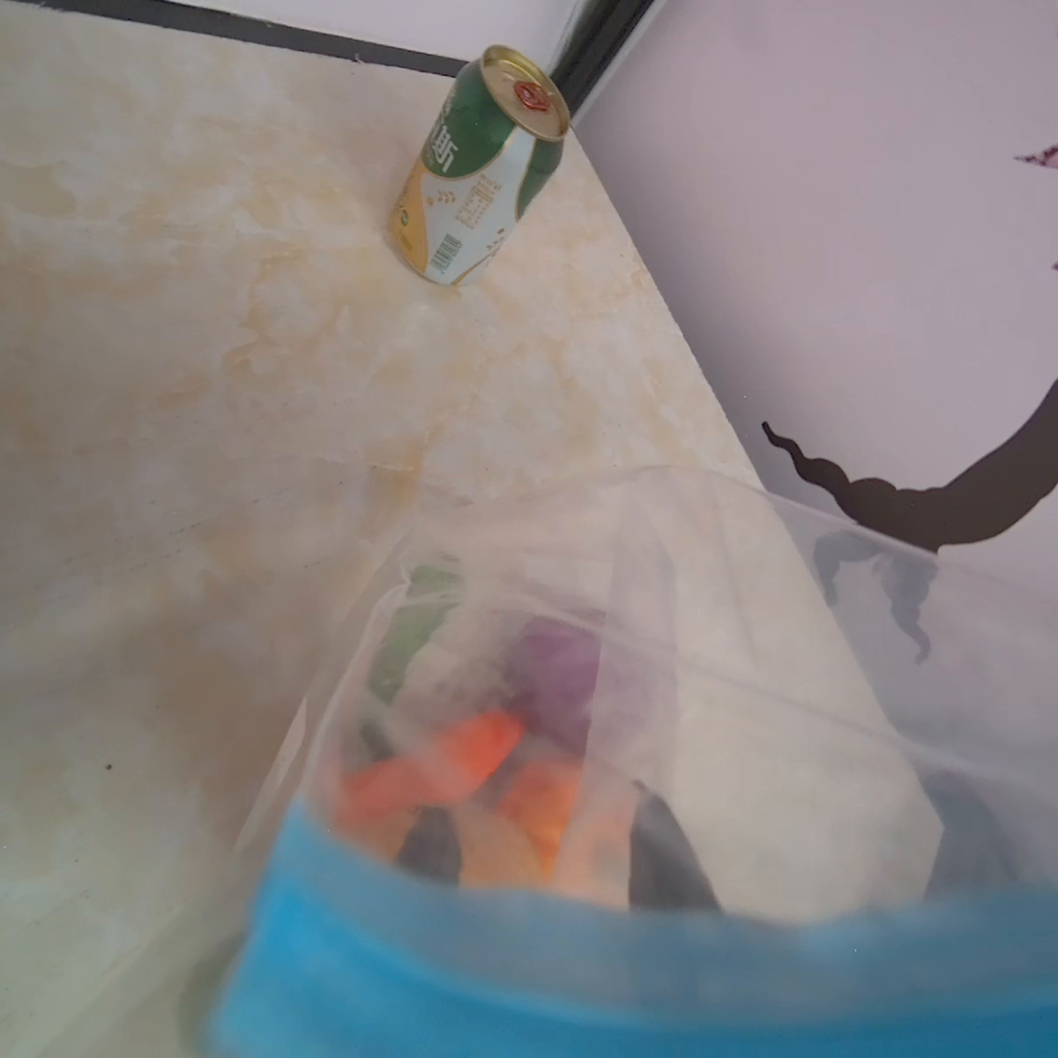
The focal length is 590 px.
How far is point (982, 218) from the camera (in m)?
0.43
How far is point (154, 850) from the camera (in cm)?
21.0
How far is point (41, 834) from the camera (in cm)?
19.5
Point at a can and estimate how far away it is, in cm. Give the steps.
Position in the image: (489, 160)
Edge pixels: (425, 141), (534, 195)
Size in the image = √((534 - 425)² + (195 - 141)²) = 122 px
Real size ≈ 6.4 cm
Distance from the camera = focal length · real size / size in the image = 590 · 6.4 / 122 = 31.0 cm
